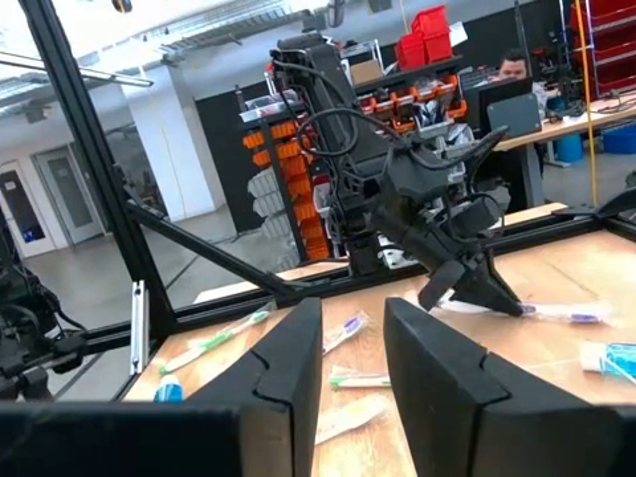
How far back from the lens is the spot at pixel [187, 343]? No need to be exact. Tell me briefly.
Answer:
Its depth is about 68 cm.
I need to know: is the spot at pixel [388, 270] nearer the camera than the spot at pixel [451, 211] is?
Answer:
nope
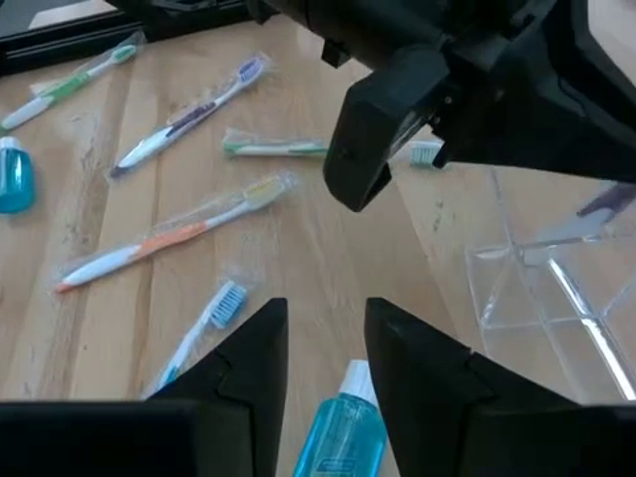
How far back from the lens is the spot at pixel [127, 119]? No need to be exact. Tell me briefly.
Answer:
Its depth is about 42 cm.
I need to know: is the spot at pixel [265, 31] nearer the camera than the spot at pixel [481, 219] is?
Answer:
nope
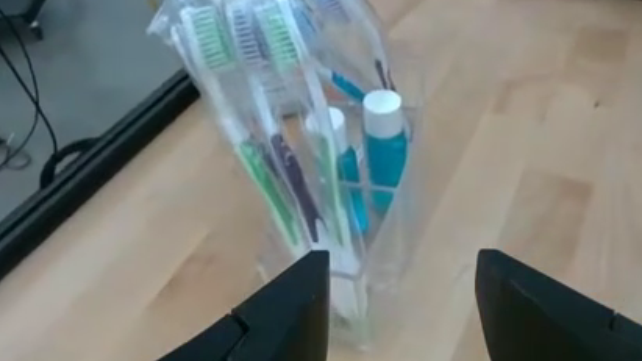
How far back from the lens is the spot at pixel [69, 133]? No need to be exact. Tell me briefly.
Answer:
Its depth is about 191 cm.
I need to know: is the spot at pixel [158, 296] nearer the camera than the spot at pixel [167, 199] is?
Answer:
yep
